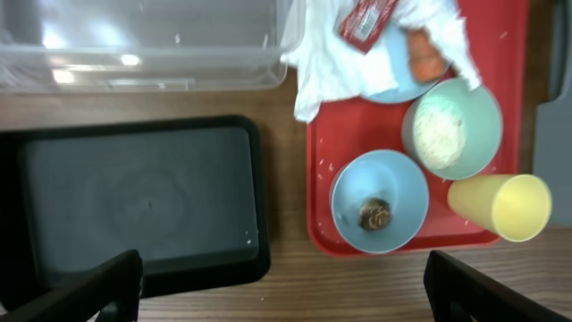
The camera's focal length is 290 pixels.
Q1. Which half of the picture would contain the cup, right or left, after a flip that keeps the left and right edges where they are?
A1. Right

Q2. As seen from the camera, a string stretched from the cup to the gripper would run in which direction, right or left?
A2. Left

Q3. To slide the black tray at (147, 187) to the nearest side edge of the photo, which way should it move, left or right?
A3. Left

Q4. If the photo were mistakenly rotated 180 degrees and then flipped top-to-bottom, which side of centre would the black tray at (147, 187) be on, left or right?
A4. Right

